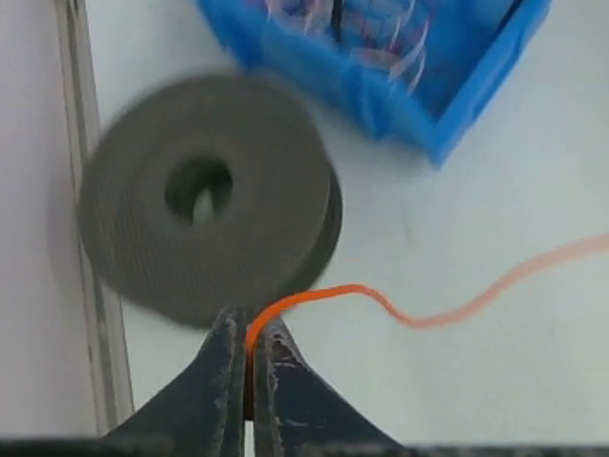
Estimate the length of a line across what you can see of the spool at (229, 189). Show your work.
True span ≈ 19.6 cm
Edges: (86, 251), (323, 150)
Apparent span = √((323 - 86)² + (251 - 150)²) = 258 px
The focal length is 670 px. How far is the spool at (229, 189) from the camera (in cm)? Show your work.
Distance = focal length · true span / apparent span = 670 · 19.6 / 258 = 50.9 cm
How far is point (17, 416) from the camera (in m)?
0.485
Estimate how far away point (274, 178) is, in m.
0.490
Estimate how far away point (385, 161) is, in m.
0.541
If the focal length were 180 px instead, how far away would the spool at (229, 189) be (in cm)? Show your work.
Distance = focal length · true span / apparent span = 180 · 19.6 / 258 = 13.7 cm
